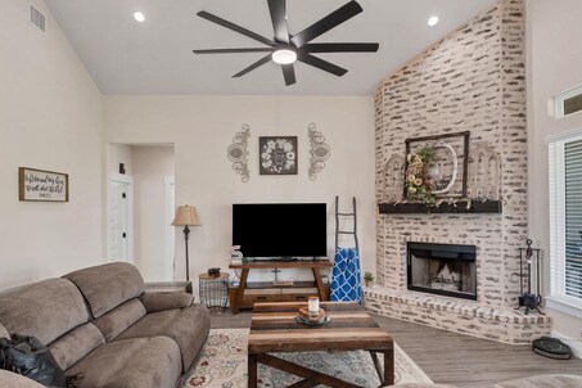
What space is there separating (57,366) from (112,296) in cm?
100

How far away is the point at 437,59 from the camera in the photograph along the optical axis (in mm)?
4198

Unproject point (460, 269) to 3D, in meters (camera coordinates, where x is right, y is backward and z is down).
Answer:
(2.18, -4.00, 0.98)

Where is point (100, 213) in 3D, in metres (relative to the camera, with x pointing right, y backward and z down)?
(-2.90, -4.61, 0.31)

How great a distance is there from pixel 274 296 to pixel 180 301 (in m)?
1.62

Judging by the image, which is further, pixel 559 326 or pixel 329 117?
pixel 329 117

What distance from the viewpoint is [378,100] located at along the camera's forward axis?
4879 millimetres

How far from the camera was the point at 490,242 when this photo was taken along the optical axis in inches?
145

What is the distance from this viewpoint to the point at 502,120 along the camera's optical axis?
3.69 metres

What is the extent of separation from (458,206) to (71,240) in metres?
4.85

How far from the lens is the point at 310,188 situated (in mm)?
4903

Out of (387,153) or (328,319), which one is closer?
(328,319)

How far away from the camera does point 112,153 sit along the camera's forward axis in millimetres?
4921

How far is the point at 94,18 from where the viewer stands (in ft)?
12.3

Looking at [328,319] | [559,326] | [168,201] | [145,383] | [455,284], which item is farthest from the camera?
[168,201]

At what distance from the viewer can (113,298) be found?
8.32 feet

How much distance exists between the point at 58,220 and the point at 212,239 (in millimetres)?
2000

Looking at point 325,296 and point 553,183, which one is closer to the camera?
point 553,183

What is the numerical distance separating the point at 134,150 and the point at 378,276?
488 cm

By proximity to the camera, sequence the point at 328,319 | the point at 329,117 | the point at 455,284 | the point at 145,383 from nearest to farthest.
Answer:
the point at 145,383, the point at 328,319, the point at 455,284, the point at 329,117

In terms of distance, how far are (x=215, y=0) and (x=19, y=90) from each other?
2.26 m

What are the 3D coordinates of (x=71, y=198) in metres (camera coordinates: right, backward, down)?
(-2.85, -3.92, 0.07)

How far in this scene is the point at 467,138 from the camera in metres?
3.89
